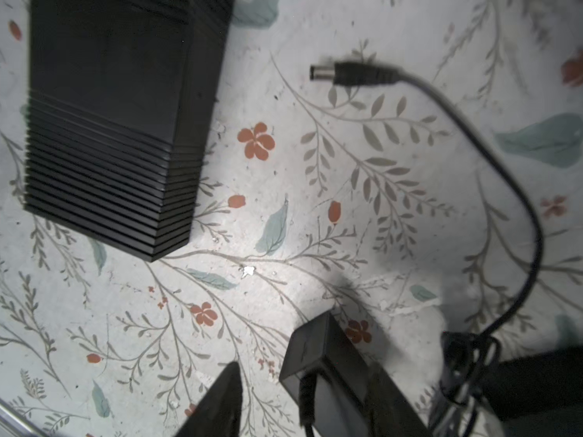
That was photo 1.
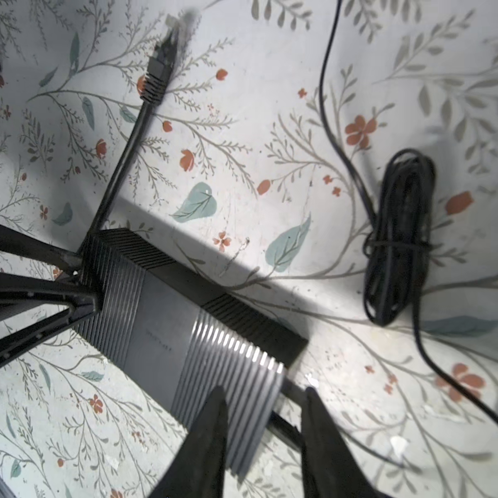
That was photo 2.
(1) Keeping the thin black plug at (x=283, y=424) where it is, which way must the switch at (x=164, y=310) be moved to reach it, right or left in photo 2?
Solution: Right.
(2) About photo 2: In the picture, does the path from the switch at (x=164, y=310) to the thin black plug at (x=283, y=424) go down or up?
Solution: Down.
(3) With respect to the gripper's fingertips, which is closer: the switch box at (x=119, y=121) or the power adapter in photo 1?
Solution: The power adapter.
